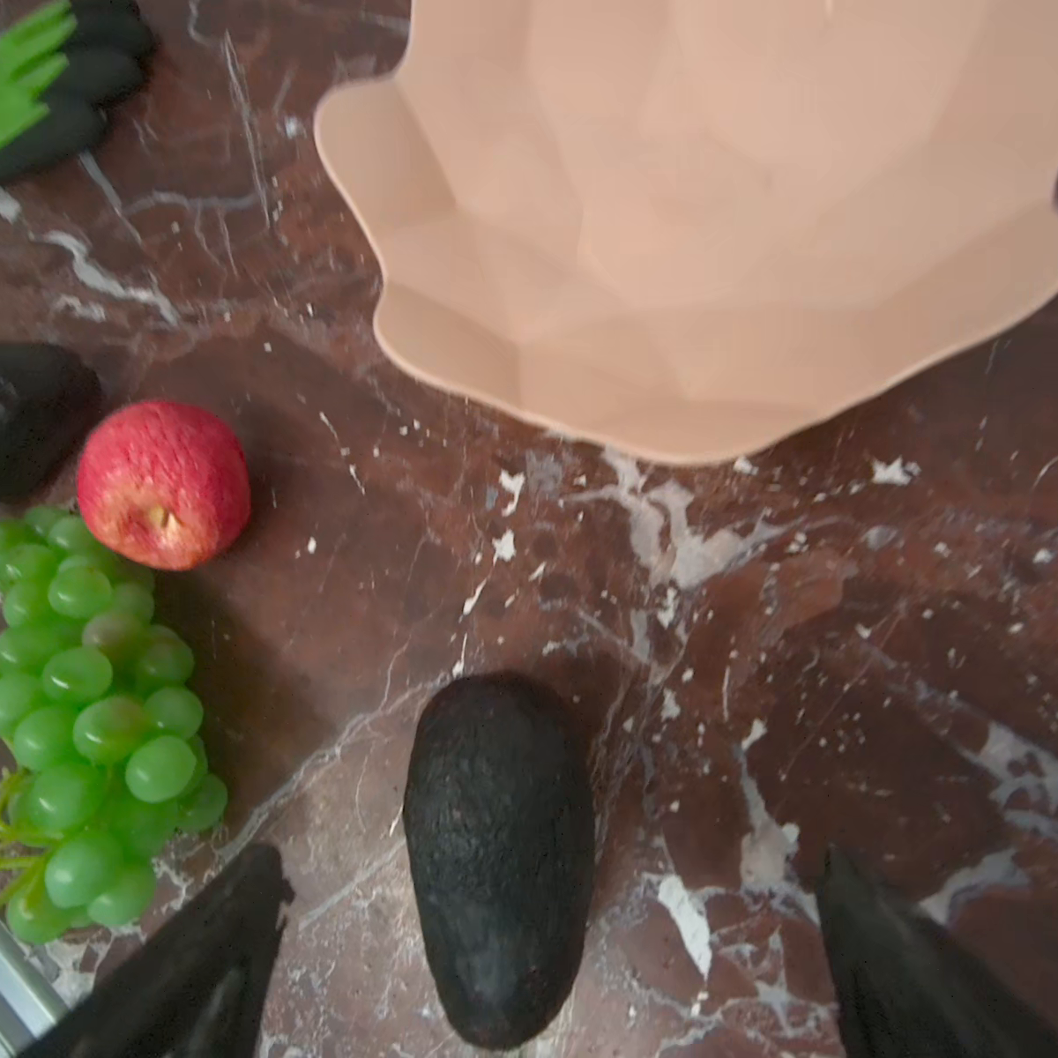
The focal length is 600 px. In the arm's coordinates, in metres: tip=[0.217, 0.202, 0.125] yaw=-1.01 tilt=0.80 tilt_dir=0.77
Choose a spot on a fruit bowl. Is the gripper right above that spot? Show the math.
Fruit bowl: at (696, 211)
Where the gripper would land: (596, 811)
Gap right in the image ≈ 0.046 m
Gap up in the image ≈ 0.214 m
Image right, in the arm's axes = (cos(yaw), sin(yaw)) = (cos(-1.01), sin(-1.01)) = (0.532, -0.847)
Image up, in the arm's axes = (-sin(yaw), cos(yaw)) = (0.847, 0.532)
Move = gap right * image right + gap up * image up = 0.046 * (0.532, -0.847) + 0.214 * (0.847, 0.532) = (0.206, 0.075) m
New position = tip + move = (0.217, 0.202) + (0.206, 0.075) = (0.423, 0.277) m
Length of the move = sqrt(0.206^2 + 0.075^2) = 0.219 m
Lined up (within 0.02 m)? 0.219 >= 0.02, so no
